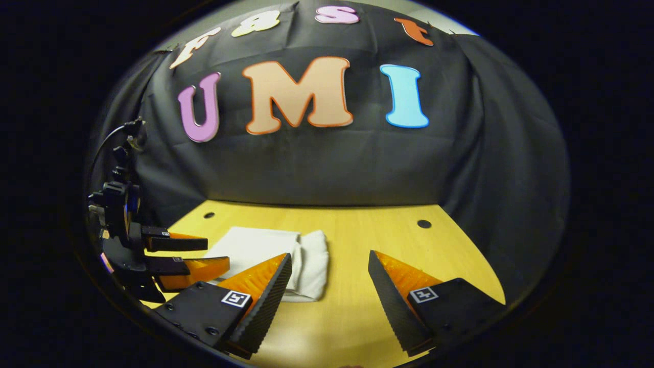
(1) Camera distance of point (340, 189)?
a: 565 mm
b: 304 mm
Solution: a
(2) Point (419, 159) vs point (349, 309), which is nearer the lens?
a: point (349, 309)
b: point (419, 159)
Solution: a
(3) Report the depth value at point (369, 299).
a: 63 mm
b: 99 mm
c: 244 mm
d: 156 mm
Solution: c
